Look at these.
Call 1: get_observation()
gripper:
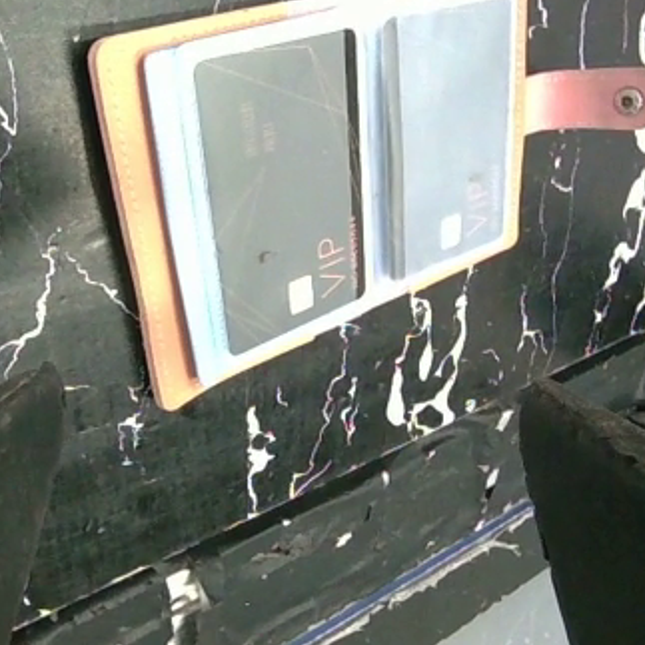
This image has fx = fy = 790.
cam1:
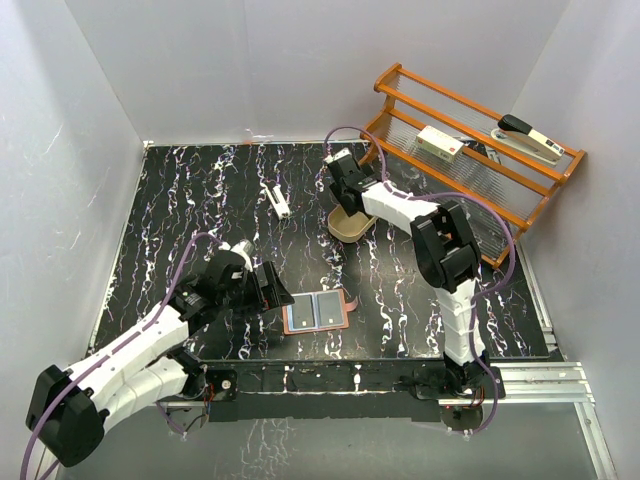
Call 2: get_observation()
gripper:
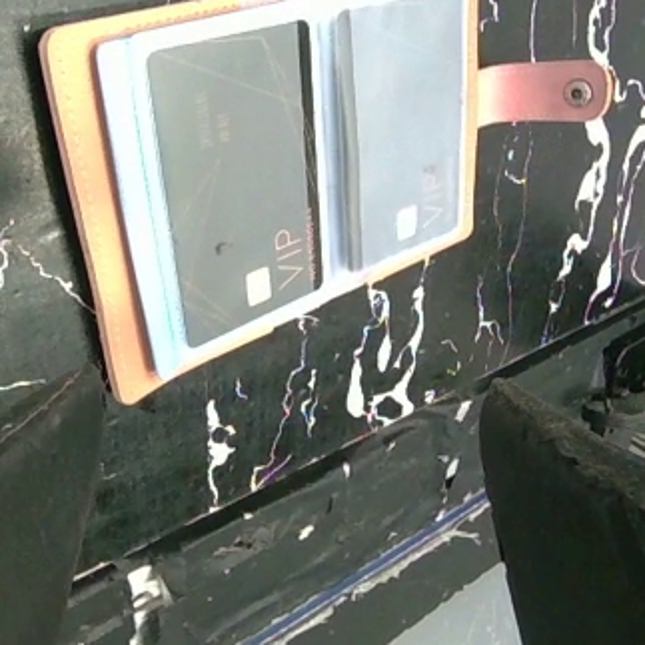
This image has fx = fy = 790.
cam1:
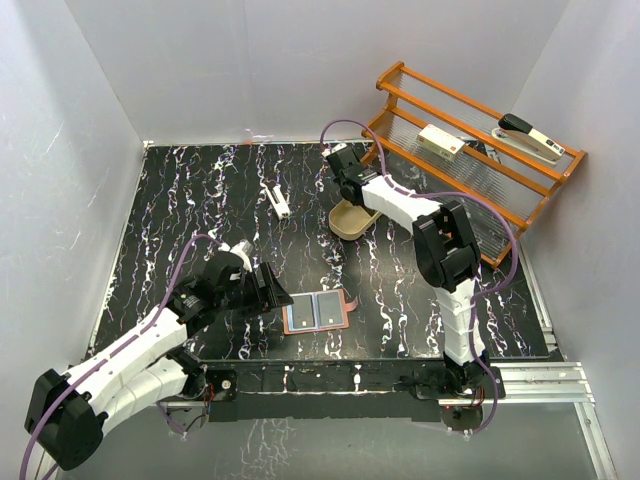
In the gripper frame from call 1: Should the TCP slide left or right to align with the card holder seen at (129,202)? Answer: Going by the photo, left.
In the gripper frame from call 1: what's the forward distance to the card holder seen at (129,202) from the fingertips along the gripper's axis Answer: 0.058 meters.
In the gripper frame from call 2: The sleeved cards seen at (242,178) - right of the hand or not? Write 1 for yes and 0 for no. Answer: 0
